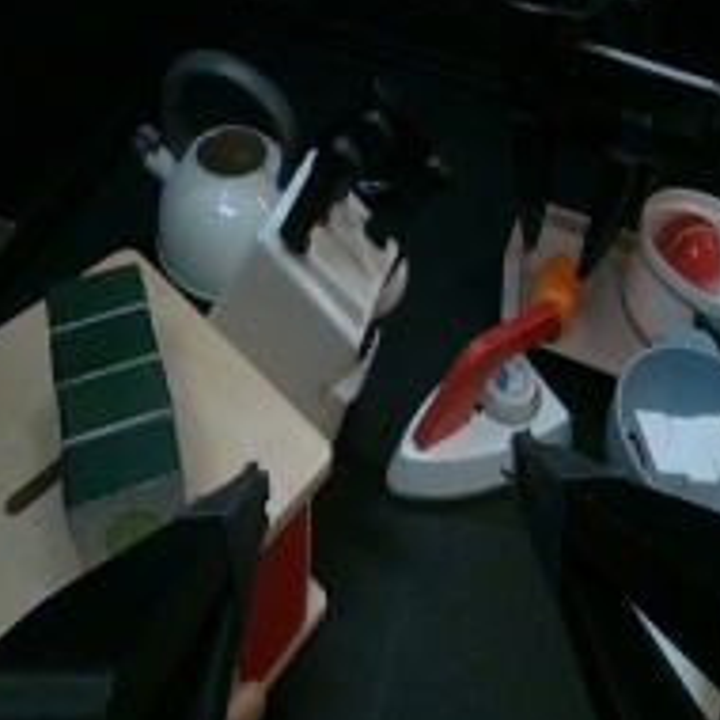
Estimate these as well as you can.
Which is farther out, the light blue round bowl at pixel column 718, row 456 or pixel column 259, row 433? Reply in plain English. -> It would be the light blue round bowl at pixel column 718, row 456.
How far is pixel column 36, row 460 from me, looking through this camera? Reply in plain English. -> 0.253 meters, roughly.
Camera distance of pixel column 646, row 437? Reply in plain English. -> Around 0.391 meters.
